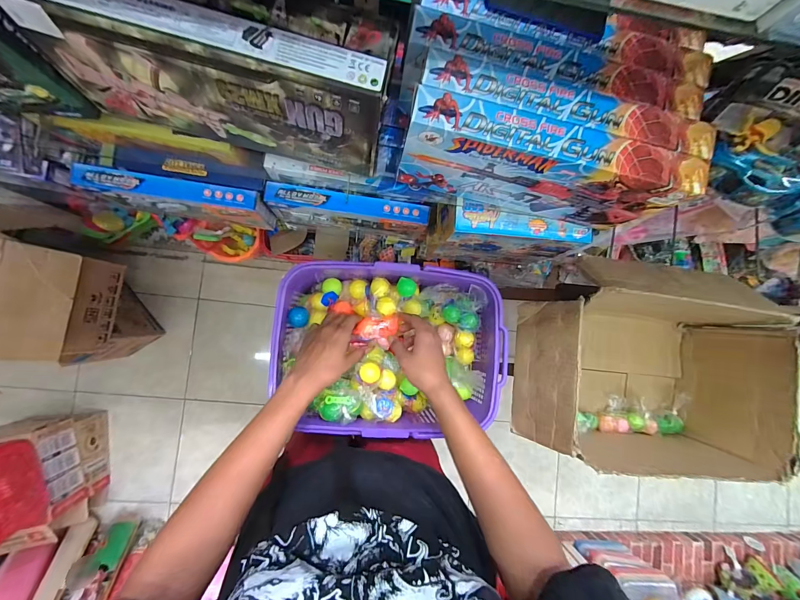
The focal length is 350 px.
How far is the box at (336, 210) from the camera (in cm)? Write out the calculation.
Edges: (263, 200), (428, 223)
Physical size: about 39.3 cm
Size in pixels = sqrt((428 - 263)^2 + (223 - 200)^2) = 167 px
Depth = focal length * physical size / size in pixels = 350 * 39.3 / 167 = 82.4 cm
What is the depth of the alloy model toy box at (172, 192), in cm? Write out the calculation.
Edges: (68, 179), (270, 212)
Physical size: about 45.5 cm
Size in pixels = sqrt((270 - 68)^2 + (212 - 179)^2) = 205 px
Depth = focal length * physical size / size in pixels = 350 * 45.5 / 205 = 77.7 cm
